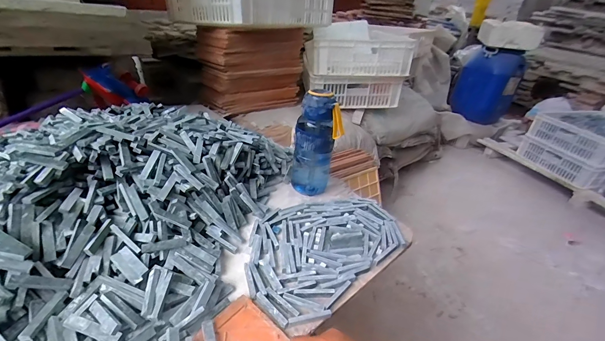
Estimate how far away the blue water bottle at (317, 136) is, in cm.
64.8
